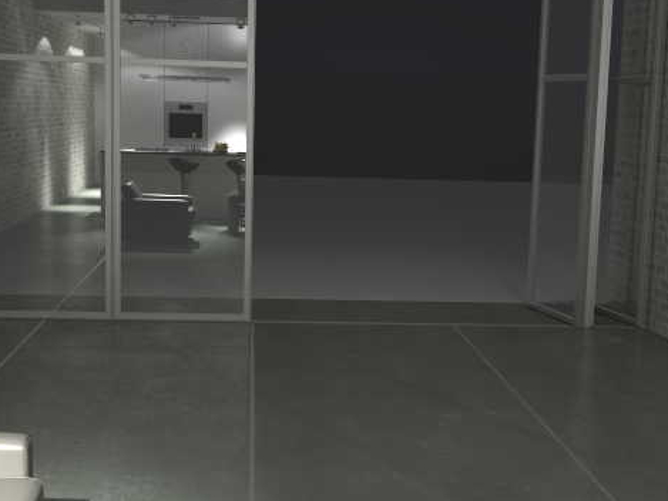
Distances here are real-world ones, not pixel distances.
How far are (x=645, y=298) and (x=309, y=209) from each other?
11.5 metres

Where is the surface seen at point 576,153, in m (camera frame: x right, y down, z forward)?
(1.98, -0.79, 10.31)

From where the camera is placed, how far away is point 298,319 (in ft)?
33.7

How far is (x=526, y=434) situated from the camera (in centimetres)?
674

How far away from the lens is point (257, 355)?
8751mm

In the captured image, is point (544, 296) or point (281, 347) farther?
point (544, 296)

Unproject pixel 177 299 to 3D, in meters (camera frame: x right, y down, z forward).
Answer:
(-1.24, 0.39, 10.04)

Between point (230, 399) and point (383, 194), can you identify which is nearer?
point (230, 399)

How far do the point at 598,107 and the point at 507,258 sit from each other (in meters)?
5.12

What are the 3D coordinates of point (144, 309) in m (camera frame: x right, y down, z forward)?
(-1.50, 0.47, 10.03)

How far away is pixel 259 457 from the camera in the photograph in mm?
6176

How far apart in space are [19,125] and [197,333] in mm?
2117

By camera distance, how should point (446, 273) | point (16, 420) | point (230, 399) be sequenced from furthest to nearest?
point (446, 273), point (230, 399), point (16, 420)

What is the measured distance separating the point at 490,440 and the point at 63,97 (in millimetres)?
4836

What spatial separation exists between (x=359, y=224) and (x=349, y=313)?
27.6 feet

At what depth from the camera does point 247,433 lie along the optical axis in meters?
6.63

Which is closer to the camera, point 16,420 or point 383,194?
point 16,420

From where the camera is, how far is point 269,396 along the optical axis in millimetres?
7502

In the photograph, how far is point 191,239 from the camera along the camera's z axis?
999cm

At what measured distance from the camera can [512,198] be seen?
2571cm

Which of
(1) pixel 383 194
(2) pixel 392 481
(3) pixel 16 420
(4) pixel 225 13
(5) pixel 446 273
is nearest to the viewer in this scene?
(2) pixel 392 481

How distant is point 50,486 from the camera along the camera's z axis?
222 inches

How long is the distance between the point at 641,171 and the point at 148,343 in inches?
167
